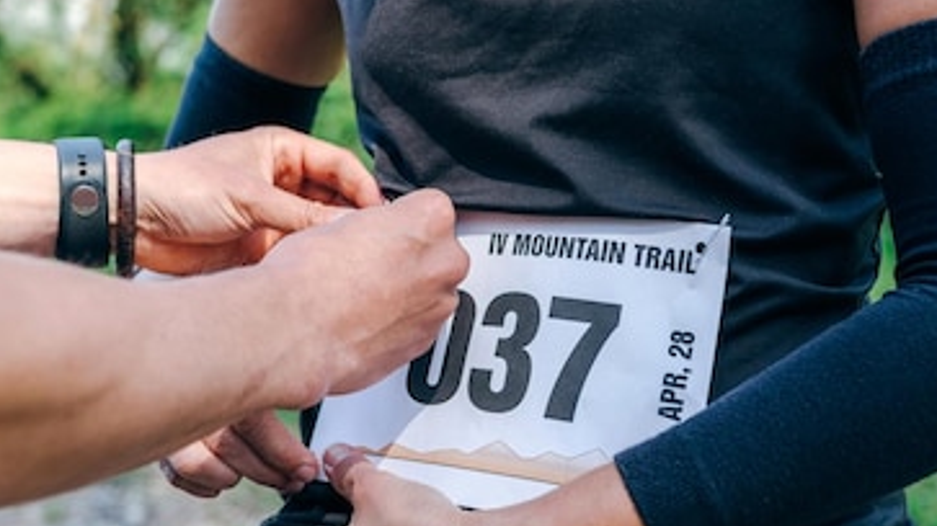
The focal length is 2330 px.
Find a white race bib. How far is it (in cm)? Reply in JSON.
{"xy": [545, 354], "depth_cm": 115.7}
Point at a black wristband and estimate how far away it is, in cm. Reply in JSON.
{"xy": [125, 212], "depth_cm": 122.0}
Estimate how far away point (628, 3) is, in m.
1.118
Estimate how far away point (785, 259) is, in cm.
112.2
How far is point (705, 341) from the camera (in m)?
1.117
